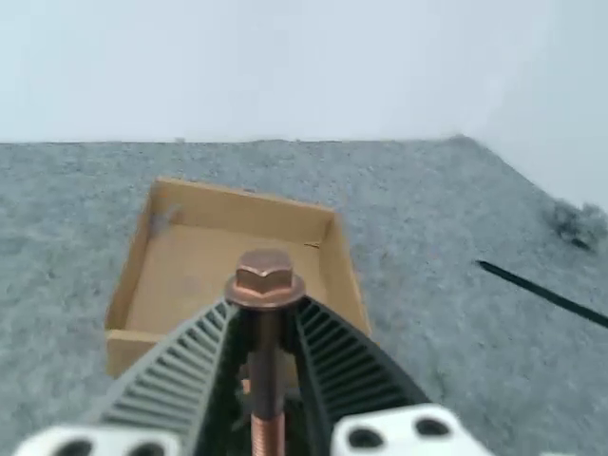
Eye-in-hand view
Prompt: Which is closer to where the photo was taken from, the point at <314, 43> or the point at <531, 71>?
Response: the point at <314, 43>

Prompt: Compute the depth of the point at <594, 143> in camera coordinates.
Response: 60.1 cm

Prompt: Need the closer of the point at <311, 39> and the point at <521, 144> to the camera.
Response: the point at <311, 39>

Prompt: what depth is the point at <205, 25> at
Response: 41.8 cm

